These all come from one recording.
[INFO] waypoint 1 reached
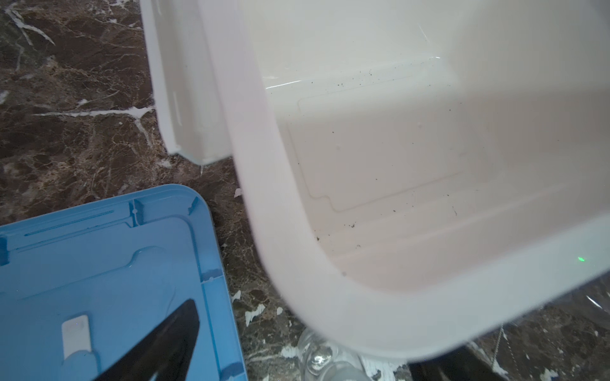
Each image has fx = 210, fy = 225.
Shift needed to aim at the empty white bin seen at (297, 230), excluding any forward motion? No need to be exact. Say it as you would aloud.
right zero inches / up two inches

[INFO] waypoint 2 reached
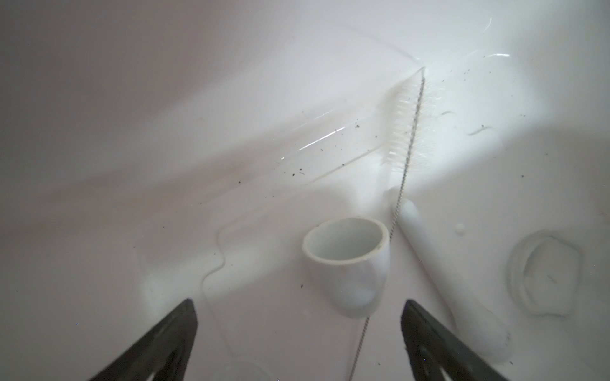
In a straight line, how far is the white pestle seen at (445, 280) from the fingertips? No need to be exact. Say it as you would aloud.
four inches

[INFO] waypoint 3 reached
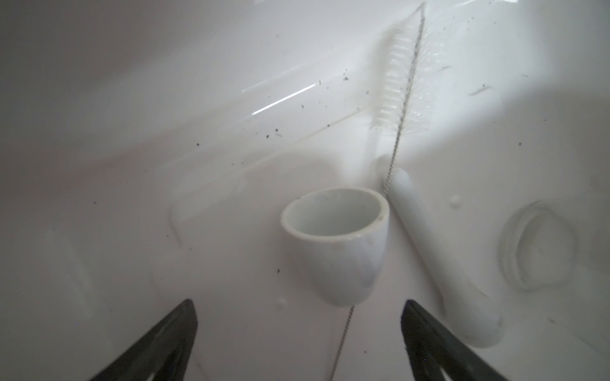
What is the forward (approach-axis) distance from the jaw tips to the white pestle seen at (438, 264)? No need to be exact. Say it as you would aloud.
one inch

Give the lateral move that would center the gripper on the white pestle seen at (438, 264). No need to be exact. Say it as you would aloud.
right three inches

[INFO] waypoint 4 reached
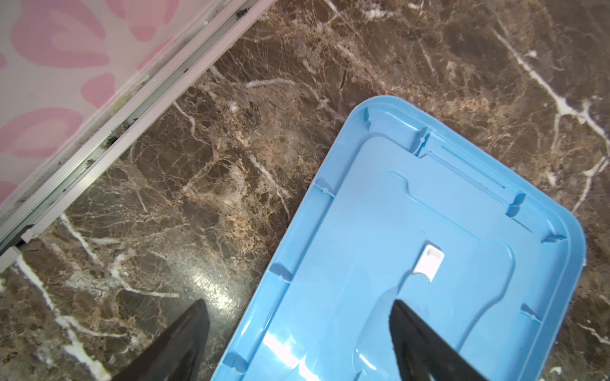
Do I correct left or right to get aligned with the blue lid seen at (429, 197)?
right

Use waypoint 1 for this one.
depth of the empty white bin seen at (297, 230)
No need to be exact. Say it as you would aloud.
two inches

